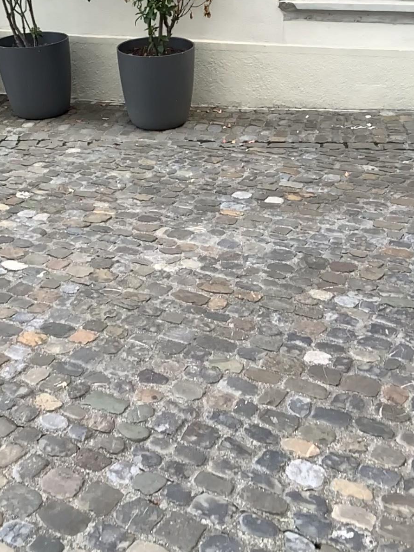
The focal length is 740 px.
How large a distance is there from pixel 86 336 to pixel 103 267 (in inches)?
21.8

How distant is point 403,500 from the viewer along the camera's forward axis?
198cm

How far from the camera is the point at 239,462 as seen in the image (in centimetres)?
213

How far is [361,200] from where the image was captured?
382 cm

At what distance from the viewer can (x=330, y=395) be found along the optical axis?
7.83 feet

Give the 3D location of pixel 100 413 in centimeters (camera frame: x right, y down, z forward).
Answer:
(-33, 43, 234)

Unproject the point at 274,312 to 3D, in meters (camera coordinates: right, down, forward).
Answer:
(0.26, 0.14, 2.85)

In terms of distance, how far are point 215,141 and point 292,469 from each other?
3040 mm

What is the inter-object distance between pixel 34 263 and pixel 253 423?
4.68 feet

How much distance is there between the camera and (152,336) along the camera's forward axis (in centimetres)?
272

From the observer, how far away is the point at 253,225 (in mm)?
3568

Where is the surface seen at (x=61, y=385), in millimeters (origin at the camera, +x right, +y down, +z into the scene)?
(-479, 361, 2473)

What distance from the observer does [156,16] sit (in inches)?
189

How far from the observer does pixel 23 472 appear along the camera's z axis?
2.12 m

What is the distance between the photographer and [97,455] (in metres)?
2.17

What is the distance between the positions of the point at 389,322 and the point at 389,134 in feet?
8.07
